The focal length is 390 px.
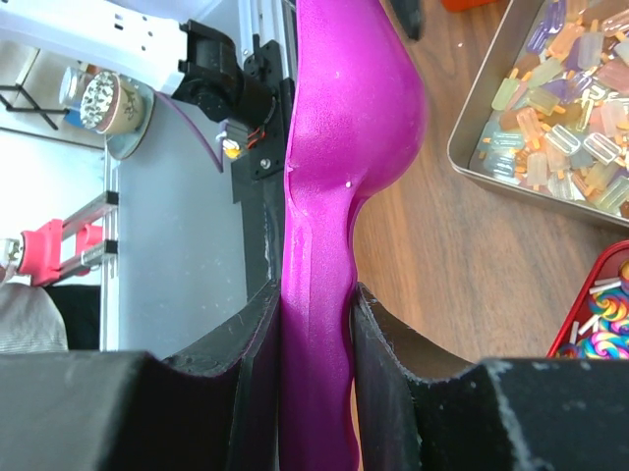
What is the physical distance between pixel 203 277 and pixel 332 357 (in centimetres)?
52.2

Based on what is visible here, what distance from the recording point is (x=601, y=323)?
0.274 metres

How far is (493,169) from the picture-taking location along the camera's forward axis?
13.38 inches

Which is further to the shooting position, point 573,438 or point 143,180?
point 143,180

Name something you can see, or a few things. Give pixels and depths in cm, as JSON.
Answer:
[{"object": "purple scoop", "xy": [338, 119], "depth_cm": 11.7}, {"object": "metal tin", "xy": [555, 137], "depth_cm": 30.7}]

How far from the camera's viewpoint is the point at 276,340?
11.3 centimetres

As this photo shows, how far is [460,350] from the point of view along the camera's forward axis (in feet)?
1.138

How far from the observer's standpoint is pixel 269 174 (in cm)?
52.5

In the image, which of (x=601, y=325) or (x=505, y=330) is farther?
(x=505, y=330)

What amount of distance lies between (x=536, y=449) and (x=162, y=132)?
2.691ft

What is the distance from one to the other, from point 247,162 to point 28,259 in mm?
772

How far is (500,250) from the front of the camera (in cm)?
33.5

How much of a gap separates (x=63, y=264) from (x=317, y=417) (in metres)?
1.081

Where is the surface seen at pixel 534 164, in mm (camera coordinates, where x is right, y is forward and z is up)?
(174, 315, 64)

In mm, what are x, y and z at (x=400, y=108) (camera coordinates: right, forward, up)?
(24, 121, 42)

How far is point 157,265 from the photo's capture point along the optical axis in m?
0.693

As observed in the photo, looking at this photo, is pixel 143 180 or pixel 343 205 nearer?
pixel 343 205

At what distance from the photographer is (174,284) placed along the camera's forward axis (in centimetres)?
65.1
